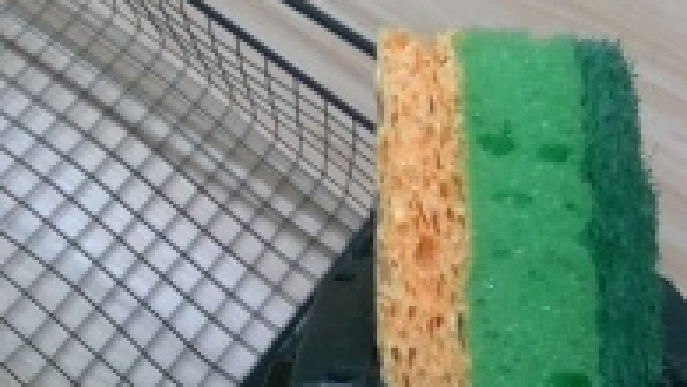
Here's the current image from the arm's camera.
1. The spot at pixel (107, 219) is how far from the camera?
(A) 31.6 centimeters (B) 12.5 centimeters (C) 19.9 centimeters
(A)
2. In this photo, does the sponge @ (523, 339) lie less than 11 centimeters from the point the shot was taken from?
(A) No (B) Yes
(B)
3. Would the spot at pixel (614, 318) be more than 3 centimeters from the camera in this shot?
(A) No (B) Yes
(B)
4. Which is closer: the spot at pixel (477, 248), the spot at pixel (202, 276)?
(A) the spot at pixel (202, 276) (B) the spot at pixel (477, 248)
(B)
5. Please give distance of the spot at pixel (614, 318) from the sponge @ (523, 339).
0.9 centimeters
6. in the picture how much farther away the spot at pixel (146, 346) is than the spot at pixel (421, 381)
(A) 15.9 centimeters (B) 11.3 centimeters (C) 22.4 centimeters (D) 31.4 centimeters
(C)
